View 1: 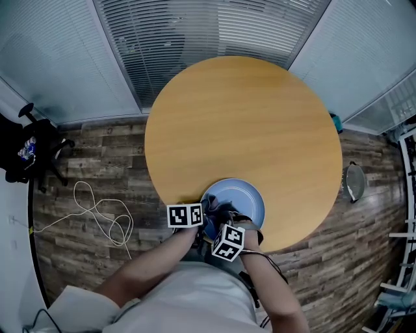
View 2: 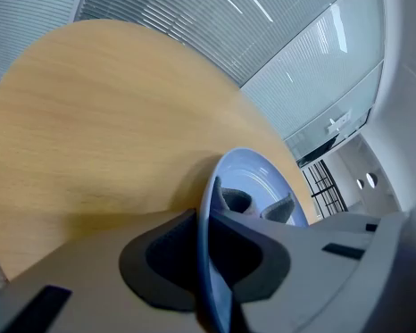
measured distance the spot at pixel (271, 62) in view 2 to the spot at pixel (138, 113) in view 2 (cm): 95.0
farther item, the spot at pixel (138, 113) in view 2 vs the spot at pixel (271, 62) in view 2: spot at pixel (271, 62) in view 2
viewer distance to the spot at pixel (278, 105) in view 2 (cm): 103.2
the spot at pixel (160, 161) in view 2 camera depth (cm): 13.4
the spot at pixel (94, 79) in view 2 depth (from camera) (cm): 10.9
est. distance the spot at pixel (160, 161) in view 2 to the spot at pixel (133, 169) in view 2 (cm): 3.0
